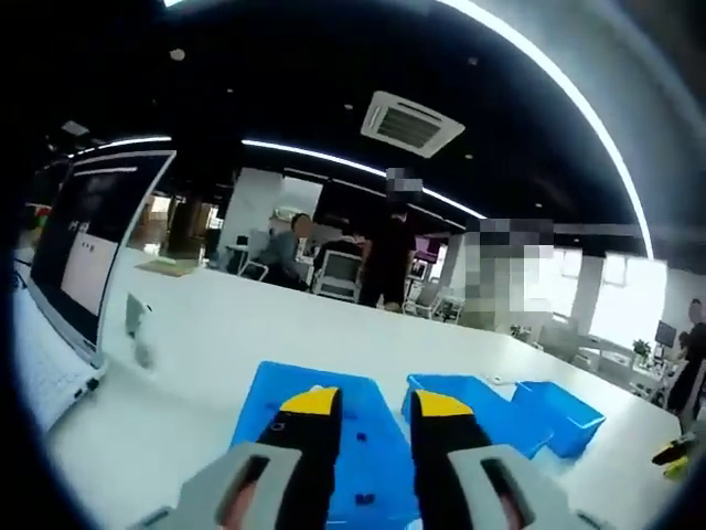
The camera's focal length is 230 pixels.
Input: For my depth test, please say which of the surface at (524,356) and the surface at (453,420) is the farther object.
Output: the surface at (524,356)
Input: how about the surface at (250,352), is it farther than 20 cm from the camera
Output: yes
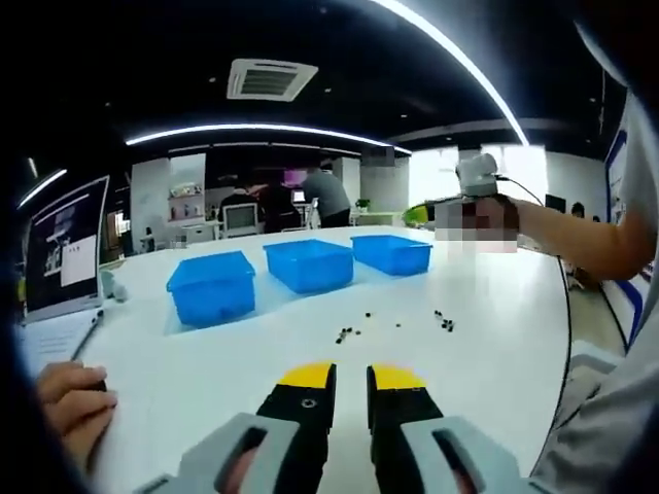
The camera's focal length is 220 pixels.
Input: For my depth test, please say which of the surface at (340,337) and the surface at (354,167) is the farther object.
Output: the surface at (354,167)
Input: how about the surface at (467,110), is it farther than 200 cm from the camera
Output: yes
